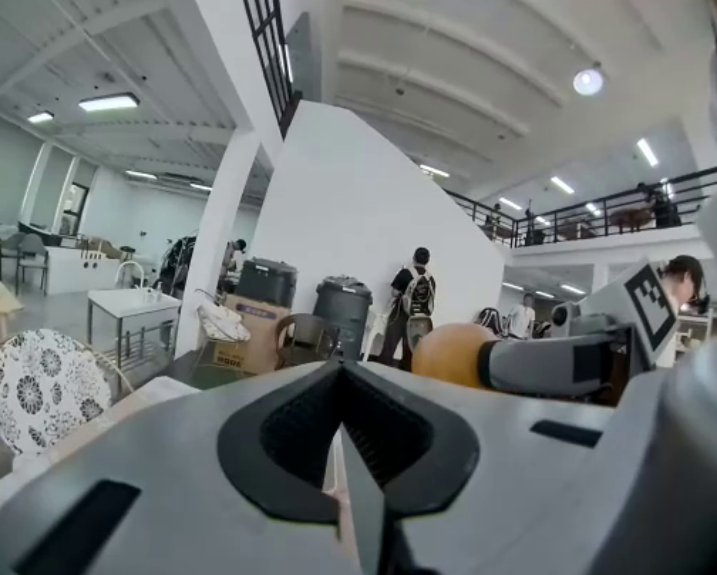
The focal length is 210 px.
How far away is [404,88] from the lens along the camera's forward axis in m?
3.871

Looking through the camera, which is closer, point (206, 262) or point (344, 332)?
point (206, 262)

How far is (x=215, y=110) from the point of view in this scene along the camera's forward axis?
1544mm

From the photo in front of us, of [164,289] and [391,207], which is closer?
[164,289]

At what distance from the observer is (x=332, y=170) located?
258.9cm

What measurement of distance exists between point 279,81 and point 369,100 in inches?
147.08

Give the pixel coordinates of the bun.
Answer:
[453,357]

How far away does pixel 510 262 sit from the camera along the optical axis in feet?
16.261

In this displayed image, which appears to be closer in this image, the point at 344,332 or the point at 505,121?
the point at 344,332

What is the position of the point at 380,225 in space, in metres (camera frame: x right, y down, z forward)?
(0.303, -0.819, 2.782)

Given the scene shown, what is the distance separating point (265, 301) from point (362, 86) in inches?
220.59

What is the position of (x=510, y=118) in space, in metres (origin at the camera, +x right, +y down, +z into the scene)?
(4.054, -4.124, 3.971)

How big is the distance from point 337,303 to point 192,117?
2835 millimetres

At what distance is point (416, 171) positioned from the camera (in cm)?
284.3

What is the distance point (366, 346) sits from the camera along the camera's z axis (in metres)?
2.479

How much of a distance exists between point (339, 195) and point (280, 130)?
4.358 feet

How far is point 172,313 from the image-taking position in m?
1.484

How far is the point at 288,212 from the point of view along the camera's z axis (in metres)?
2.521
